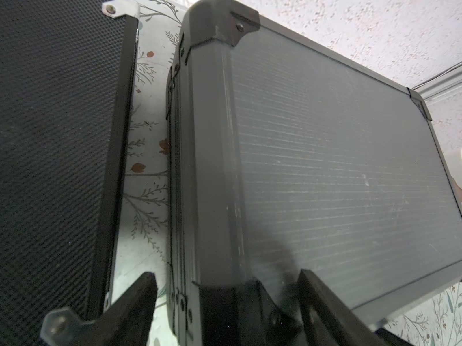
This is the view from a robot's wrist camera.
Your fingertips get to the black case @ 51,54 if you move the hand 9.7 centimetres to the left, 9.4 centimetres up and 5.8 centimetres forward.
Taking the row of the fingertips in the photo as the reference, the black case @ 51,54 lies above it.
